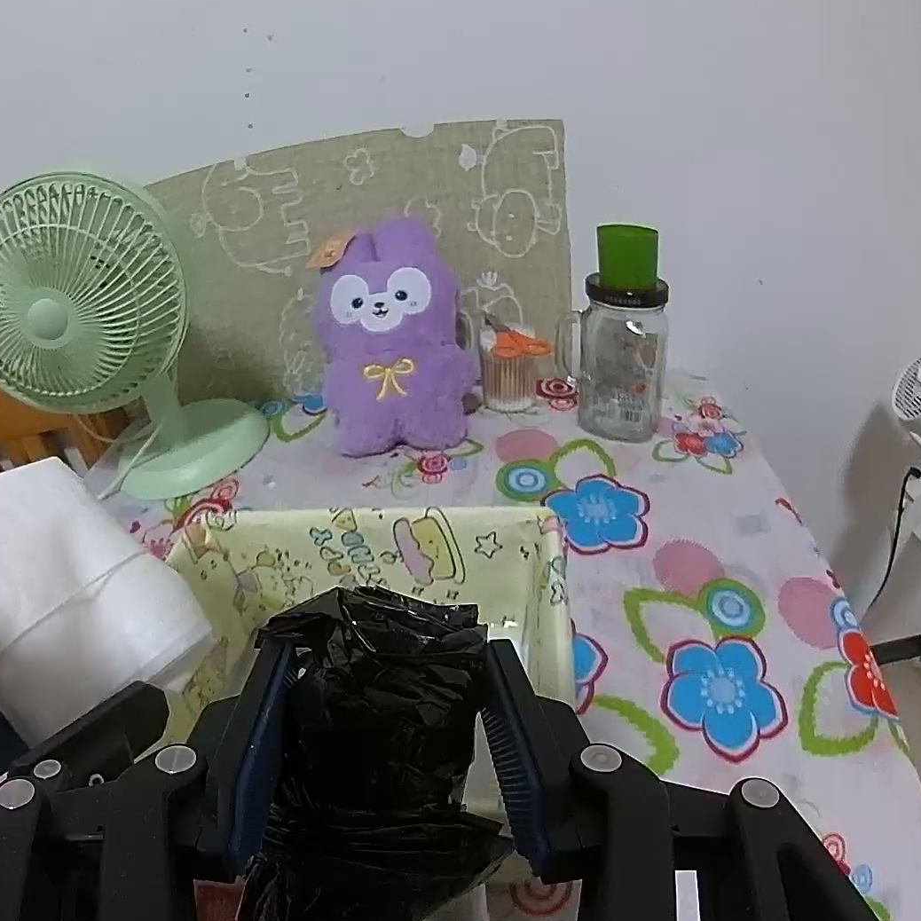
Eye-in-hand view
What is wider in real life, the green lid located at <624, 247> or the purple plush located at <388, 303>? the purple plush
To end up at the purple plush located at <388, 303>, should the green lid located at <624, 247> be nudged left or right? left
